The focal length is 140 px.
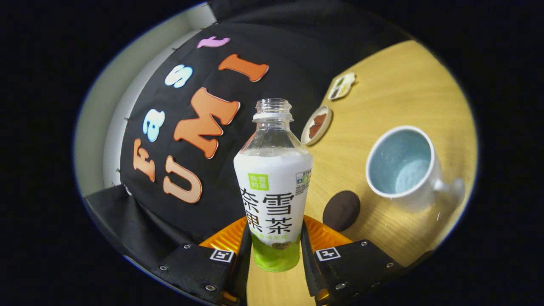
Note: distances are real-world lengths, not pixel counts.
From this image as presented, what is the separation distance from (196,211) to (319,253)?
2.871 feet

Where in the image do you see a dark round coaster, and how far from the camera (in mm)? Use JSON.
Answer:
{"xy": [341, 210], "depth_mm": 201}

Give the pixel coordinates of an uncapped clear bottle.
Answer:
(273,187)

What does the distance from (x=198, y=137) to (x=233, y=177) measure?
12.02 inches

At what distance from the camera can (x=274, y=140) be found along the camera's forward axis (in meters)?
0.087

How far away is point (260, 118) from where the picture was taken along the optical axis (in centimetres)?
8.9

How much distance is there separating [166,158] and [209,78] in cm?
59.4

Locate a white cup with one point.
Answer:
(401, 163)

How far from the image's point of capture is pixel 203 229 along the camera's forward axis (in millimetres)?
718

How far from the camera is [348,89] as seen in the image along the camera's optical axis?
40.5 centimetres

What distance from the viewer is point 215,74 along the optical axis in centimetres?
59.7

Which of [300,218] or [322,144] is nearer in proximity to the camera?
[300,218]

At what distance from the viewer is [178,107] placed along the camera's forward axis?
0.608 metres

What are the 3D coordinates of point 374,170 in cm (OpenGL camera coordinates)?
(9.2, -1.3, -10.6)

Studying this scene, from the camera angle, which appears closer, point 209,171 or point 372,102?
point 372,102

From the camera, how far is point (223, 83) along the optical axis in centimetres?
60.8

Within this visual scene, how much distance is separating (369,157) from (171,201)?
3.316 ft

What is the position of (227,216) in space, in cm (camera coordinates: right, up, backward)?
(-29.0, -39.7, -72.4)

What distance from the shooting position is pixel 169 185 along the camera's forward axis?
66.6 cm

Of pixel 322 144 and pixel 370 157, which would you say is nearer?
pixel 370 157

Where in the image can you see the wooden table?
(395, 97)
